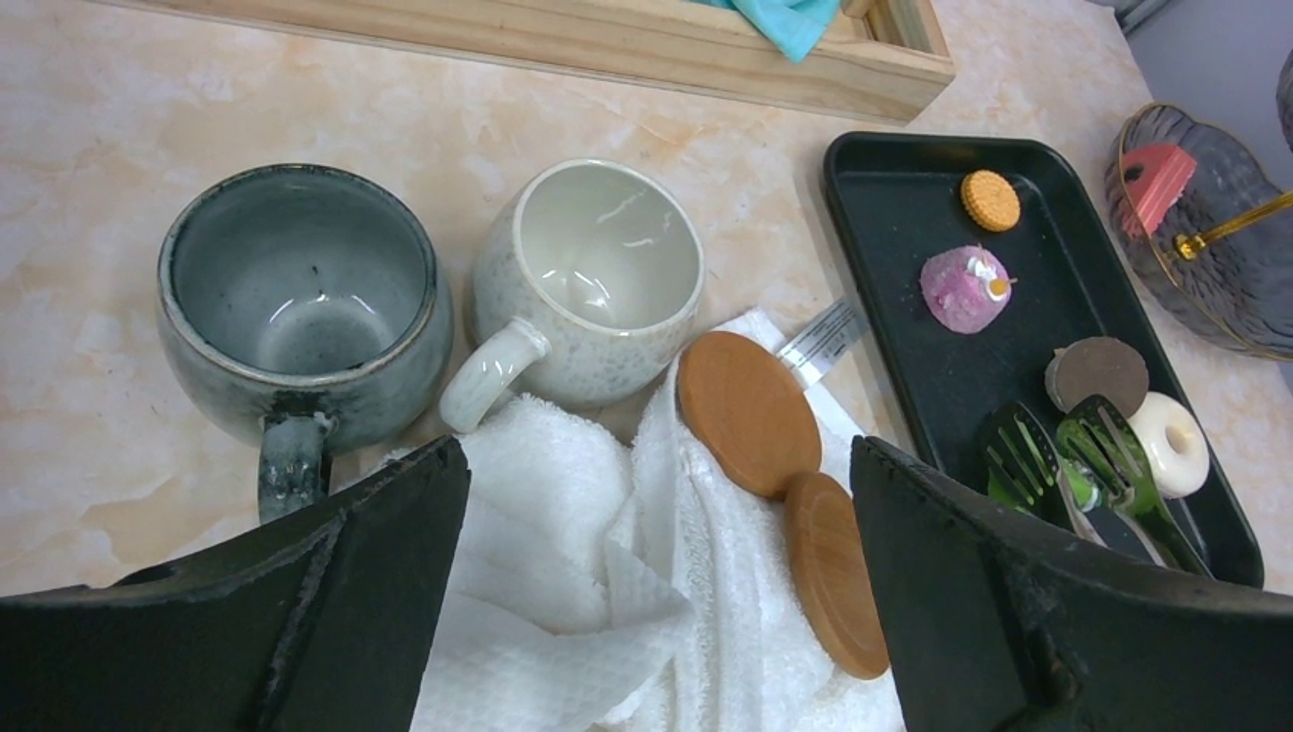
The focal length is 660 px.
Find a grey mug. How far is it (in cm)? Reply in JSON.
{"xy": [298, 314], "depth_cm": 27.8}
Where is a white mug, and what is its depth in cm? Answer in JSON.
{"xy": [587, 282], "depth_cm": 32.8}
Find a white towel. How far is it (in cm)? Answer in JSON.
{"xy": [566, 610], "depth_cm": 21.5}
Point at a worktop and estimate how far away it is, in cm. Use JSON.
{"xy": [92, 336], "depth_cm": 25.7}
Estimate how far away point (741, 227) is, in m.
0.394
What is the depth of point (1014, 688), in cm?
8.1
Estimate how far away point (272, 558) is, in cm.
7.9
